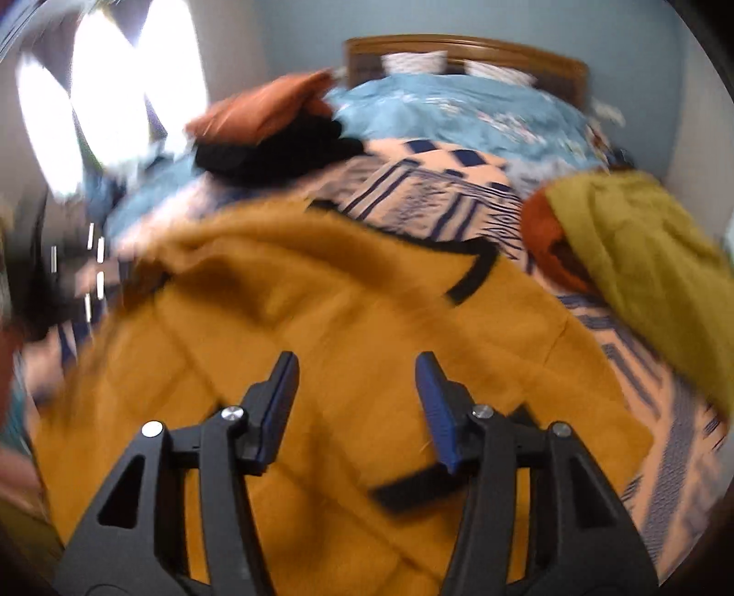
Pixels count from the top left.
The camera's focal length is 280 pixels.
Input: Can you tell how far the spot at [146, 159] is from the camera (inches)?
Output: 68.8 in
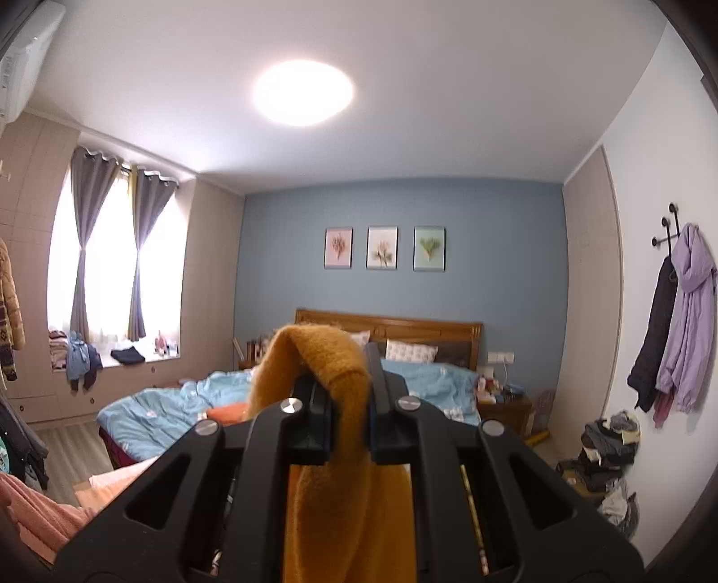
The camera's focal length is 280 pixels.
Input: Can you tell how far the spot at [393, 145] is from the camera (inches)?
Output: 79.5 in
